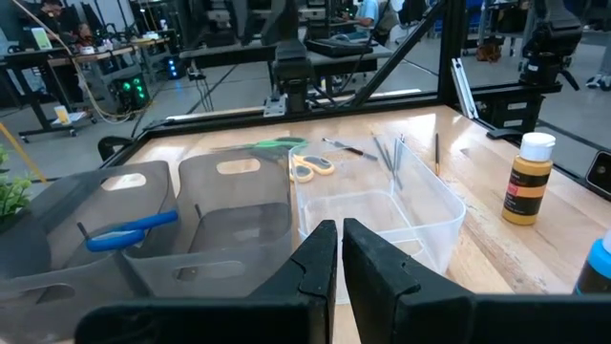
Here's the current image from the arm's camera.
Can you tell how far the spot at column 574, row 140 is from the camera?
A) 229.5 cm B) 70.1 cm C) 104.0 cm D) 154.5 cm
A
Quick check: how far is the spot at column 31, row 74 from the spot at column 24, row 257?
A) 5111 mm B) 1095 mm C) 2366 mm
A
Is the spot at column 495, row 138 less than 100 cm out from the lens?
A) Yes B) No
A
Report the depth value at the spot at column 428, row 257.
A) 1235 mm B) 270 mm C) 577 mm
B
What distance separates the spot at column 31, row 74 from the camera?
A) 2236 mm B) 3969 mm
B
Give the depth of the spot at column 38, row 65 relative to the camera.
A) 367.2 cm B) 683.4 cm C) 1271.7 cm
A
